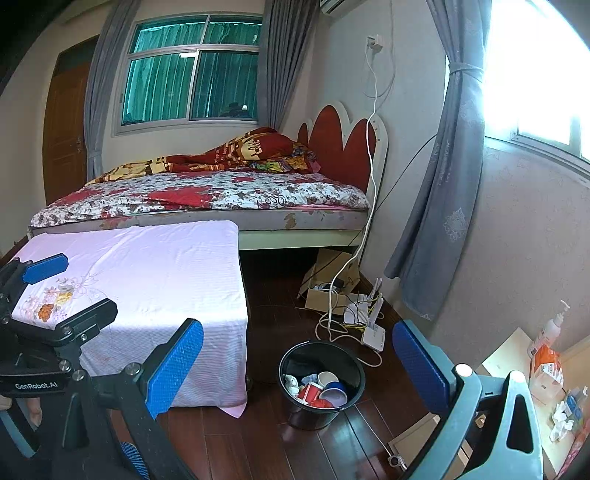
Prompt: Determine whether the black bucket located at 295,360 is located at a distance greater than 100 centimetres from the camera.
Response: No

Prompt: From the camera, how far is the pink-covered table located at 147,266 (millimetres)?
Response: It's 541 millimetres away.

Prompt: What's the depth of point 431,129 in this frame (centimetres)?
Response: Depth: 74.3 centimetres.

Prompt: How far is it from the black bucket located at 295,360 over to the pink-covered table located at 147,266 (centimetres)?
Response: That's roughly 51.9 centimetres.

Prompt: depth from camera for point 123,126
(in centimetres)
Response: It's roughly 154.0 centimetres from the lens.

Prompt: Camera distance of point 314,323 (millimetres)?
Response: It's about 1045 millimetres away.

